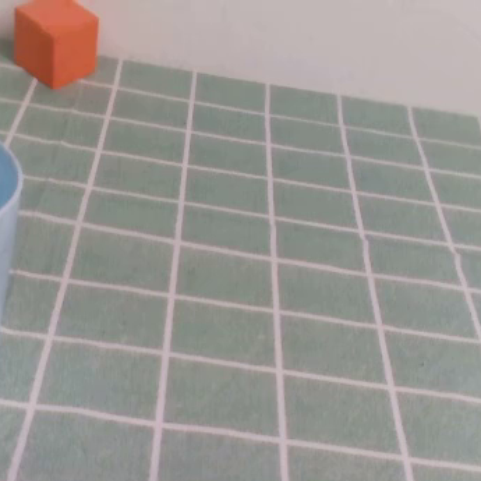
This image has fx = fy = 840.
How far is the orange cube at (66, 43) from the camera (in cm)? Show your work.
True span: about 5.2 cm
Edges: (14, 43), (96, 43)
Apparent span = 96 - 14 = 82 px
Depth = focal length * true span / apparent span = 840 * 5.2 / 82 = 53.3 cm
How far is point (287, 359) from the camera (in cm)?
37.8
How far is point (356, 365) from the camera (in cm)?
38.3
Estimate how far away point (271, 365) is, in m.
0.372
